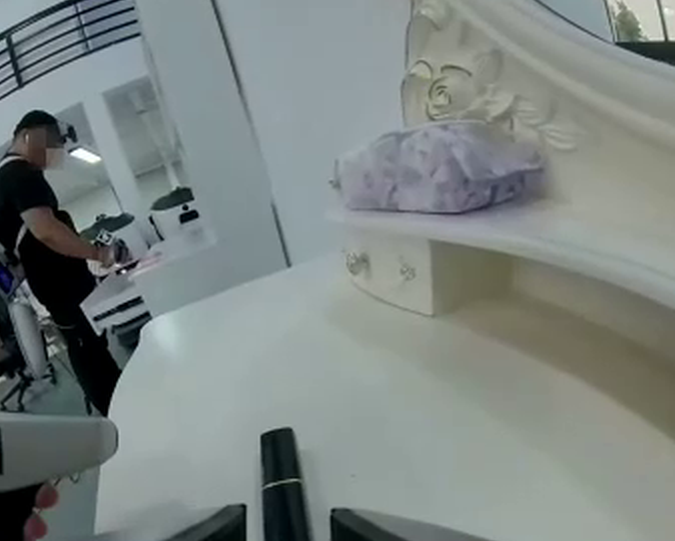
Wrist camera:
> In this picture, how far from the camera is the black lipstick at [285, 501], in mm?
Around 99 millimetres
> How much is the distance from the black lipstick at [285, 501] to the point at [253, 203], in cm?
Around 110.9 centimetres
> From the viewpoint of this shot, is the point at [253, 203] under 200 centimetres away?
Yep
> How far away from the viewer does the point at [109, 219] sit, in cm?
Around 192.9 centimetres
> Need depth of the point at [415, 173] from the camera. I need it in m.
Around 0.234 metres
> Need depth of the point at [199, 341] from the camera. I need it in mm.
Around 308 millimetres
